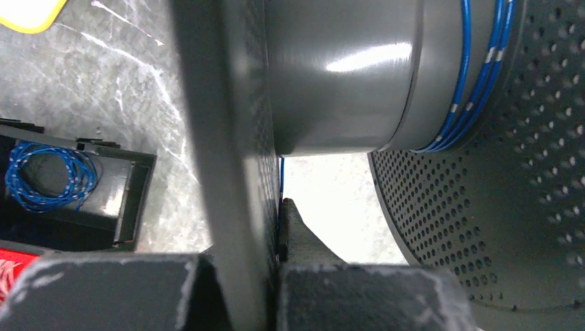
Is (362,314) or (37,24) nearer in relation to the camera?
(362,314)

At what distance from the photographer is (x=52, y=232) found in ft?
1.10

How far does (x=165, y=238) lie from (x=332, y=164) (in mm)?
241

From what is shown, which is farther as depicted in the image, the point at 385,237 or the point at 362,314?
the point at 385,237

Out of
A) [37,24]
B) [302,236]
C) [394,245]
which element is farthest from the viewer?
[394,245]

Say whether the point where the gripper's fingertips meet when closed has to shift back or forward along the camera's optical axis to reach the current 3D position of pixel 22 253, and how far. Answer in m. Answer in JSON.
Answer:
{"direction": "forward", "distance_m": 0.146}

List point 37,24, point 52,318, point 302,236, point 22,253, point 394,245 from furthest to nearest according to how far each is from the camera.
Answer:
point 394,245, point 37,24, point 22,253, point 302,236, point 52,318

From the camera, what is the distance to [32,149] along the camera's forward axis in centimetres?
35.2

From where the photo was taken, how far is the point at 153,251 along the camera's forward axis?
0.39 metres

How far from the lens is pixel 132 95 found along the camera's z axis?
1.209ft

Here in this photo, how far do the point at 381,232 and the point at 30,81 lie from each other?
1.595ft

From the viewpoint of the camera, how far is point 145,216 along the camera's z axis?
1.250 feet

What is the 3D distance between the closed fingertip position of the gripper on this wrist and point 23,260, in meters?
0.31

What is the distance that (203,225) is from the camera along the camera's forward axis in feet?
1.28

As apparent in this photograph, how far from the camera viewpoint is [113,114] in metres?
0.37

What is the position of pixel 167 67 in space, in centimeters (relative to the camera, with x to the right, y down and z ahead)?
(-15.5, -12.5, 37.1)

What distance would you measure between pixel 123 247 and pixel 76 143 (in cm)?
12.6

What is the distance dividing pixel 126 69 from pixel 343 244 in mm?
361

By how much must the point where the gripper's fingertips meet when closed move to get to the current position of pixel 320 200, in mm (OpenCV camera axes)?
(45, 27, 255)

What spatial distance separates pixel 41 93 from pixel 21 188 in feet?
0.38

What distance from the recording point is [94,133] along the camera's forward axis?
0.37 meters

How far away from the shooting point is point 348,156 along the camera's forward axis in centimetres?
40.6

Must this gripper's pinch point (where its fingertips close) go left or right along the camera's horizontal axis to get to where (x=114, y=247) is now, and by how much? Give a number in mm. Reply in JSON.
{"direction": "left", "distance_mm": 193}

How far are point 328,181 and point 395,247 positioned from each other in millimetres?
138

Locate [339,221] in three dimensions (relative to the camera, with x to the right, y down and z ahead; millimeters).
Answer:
(66, 75, 410)

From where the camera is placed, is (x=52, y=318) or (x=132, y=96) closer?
(x=52, y=318)

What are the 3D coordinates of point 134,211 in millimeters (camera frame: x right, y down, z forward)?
(-183, 51, 346)
